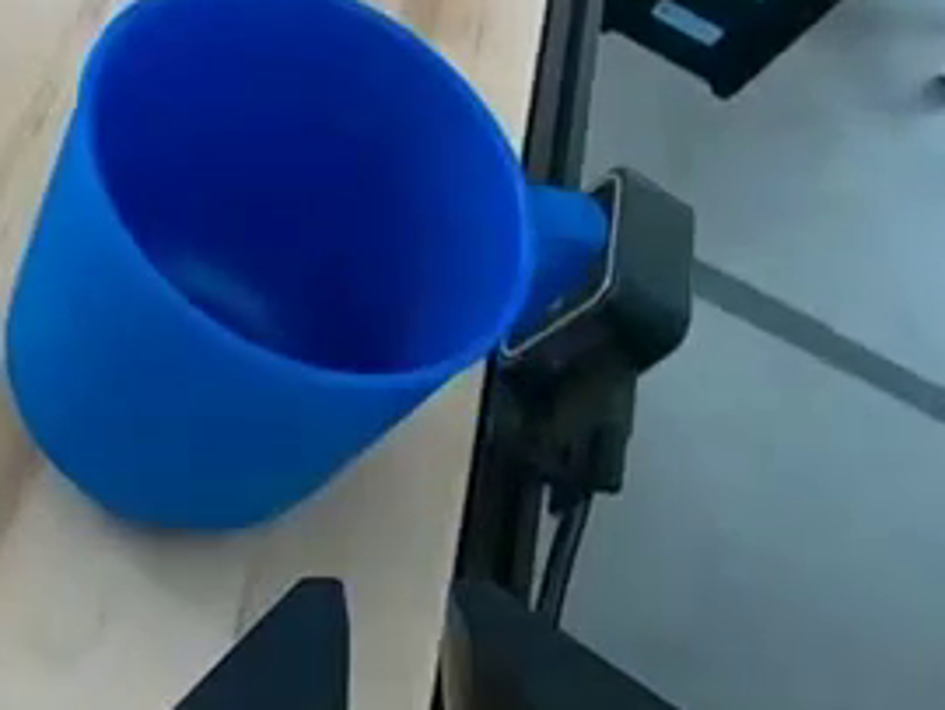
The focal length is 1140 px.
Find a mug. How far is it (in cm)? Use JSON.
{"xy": [246, 257], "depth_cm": 27.6}
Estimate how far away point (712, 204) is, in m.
1.703
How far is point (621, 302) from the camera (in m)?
0.270
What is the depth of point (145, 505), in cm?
24.3
